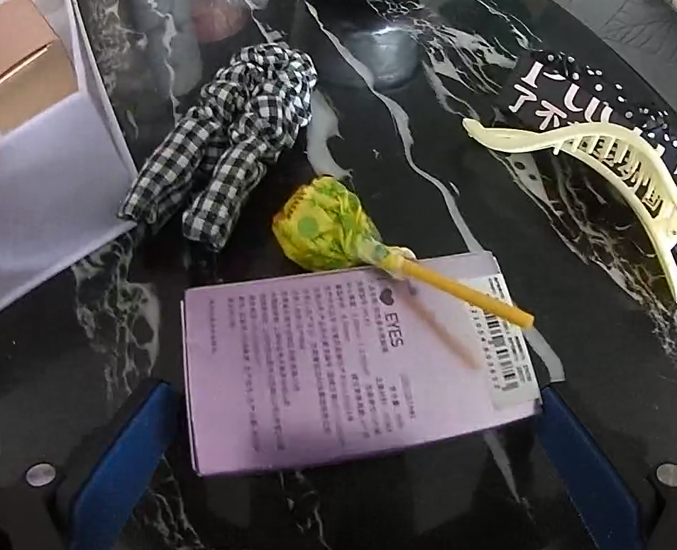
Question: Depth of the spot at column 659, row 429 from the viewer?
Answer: 0.111m

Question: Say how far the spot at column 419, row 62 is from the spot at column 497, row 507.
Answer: 0.184m

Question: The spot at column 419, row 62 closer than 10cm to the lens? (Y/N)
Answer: N

